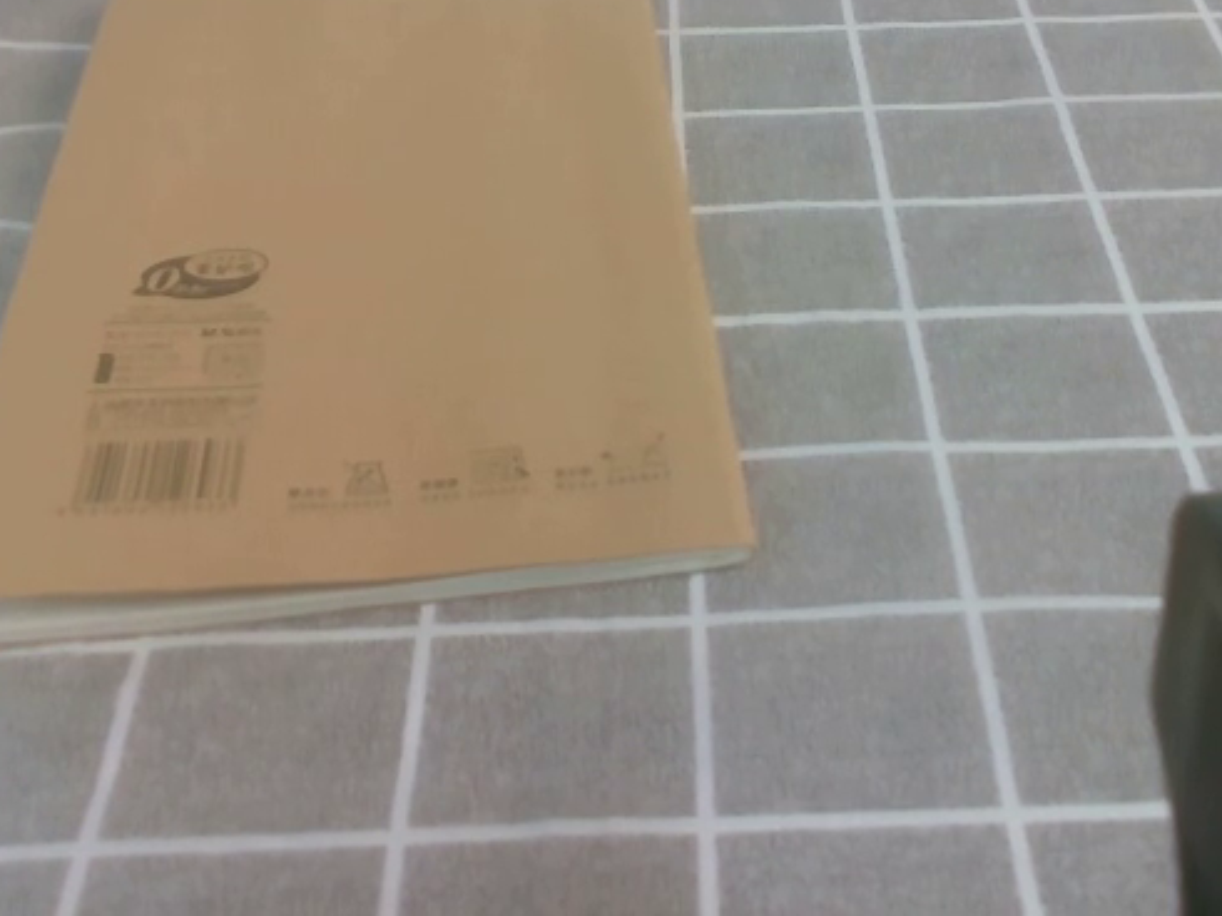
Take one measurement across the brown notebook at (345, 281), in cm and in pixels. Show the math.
True size: about 15.3 cm
Edge pixels: (5, 320), (695, 242)
Apparent size = sqrt((695 - 5)^2 + (320 - 242)^2) = 694 px
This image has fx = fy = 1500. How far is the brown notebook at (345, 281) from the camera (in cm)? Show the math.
Distance from the camera = focal length * true size / apparent size = 1500 * 15.3 / 694 = 33.1 cm
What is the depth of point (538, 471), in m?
0.299
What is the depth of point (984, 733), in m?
0.256
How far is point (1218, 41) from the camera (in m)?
0.416
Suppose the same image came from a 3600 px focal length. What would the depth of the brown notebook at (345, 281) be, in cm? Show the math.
Distance from the camera = focal length * true size / apparent size = 3600 * 15.3 / 694 = 79.4 cm
